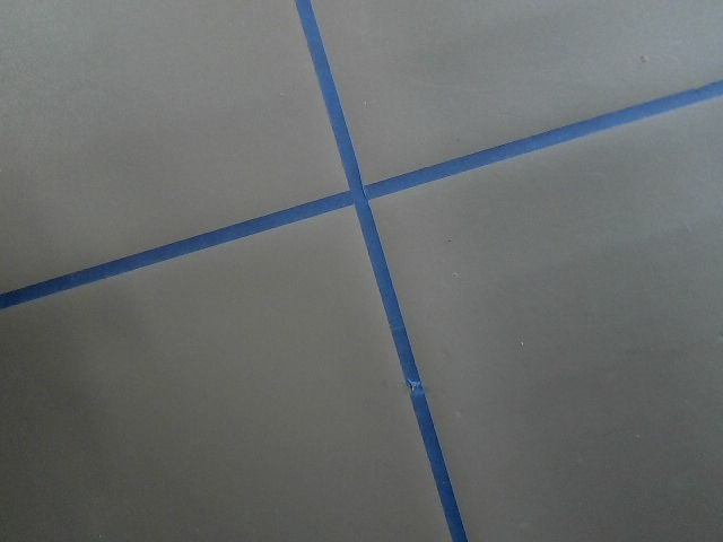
So how far is the spot at (23, 165) from the spot at (121, 454), in inches? Digits only.
8.1

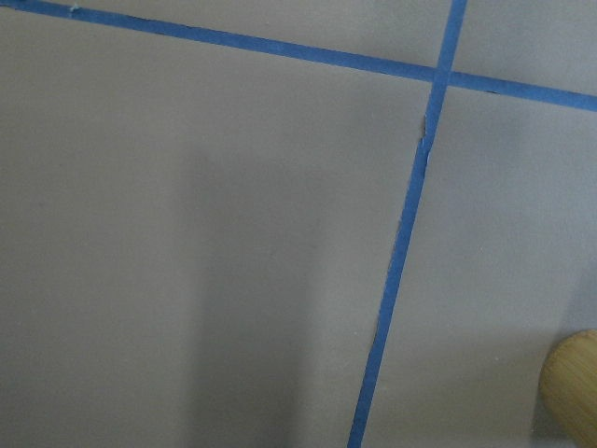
So how far is the spot at (221, 378) from the spot at (459, 267), in inches? Digits only.
7.9

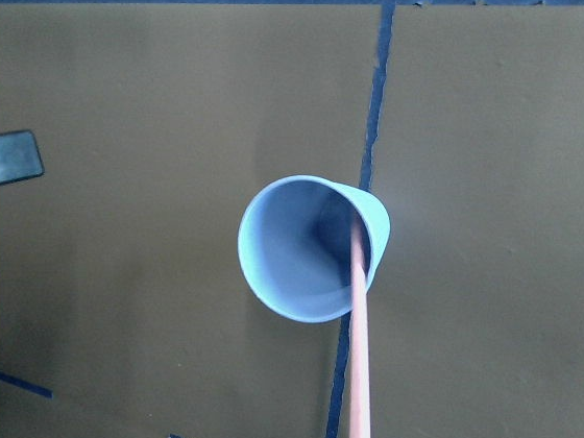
So how far is the spot at (560, 418) from the spot at (19, 362), in inches? Digits only.
20.4

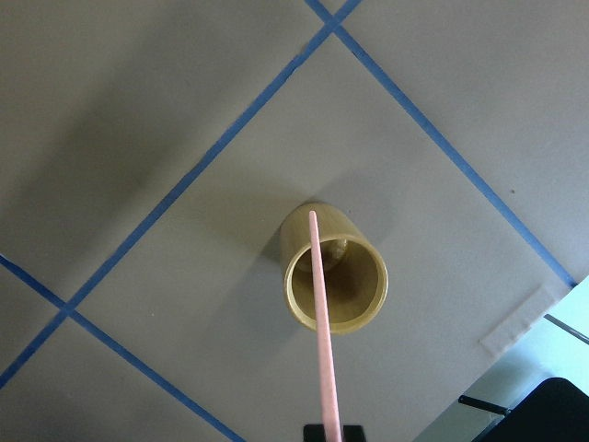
So how far is the spot at (402, 248) from the spot at (382, 380), in inches? Digits only.
6.3

